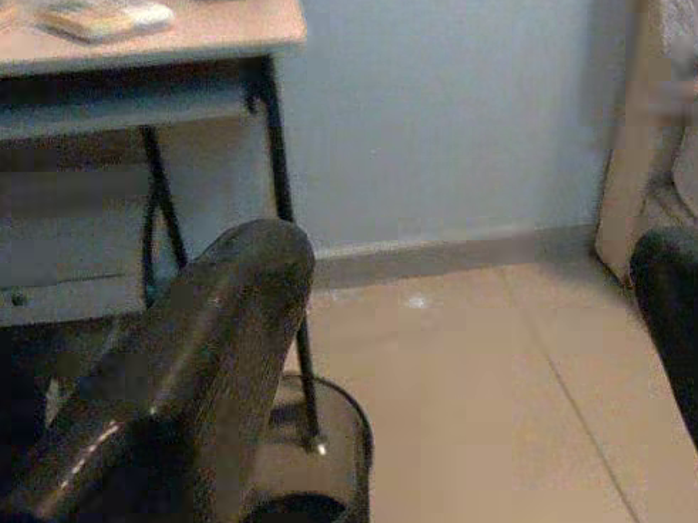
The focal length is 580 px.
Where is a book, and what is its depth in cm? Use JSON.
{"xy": [94, 23], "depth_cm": 55.8}
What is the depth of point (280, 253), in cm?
8.7
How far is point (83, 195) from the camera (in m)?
0.95
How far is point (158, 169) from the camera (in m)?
0.97
